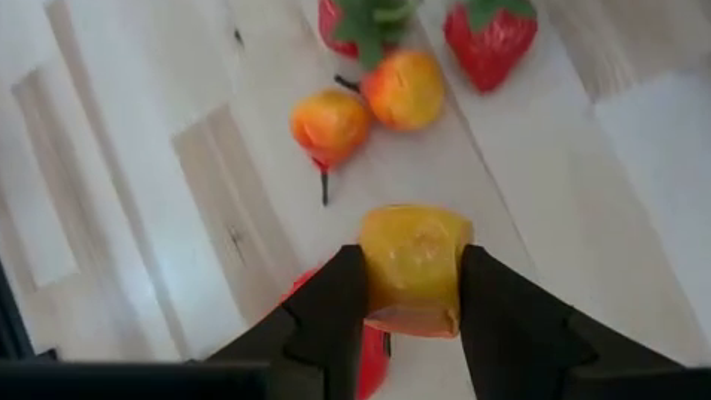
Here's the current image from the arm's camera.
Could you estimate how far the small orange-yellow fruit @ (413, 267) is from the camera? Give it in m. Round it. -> 0.10m
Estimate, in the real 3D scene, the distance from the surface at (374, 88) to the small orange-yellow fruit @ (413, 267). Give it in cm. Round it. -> 10cm
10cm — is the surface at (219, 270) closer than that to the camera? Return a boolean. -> false
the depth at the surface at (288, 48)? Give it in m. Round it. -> 0.22m
